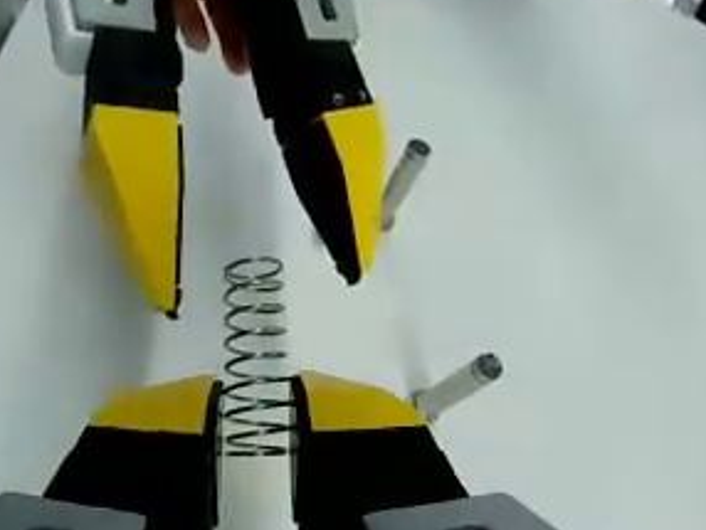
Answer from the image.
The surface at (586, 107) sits sixteen inches from the camera.
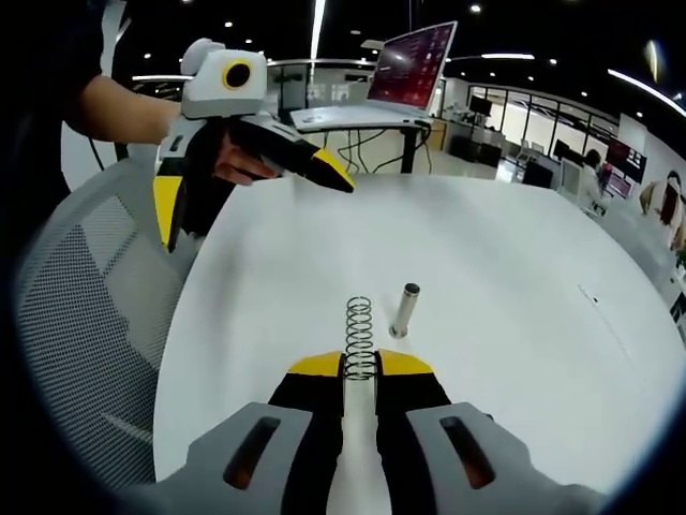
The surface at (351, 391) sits six inches from the camera.
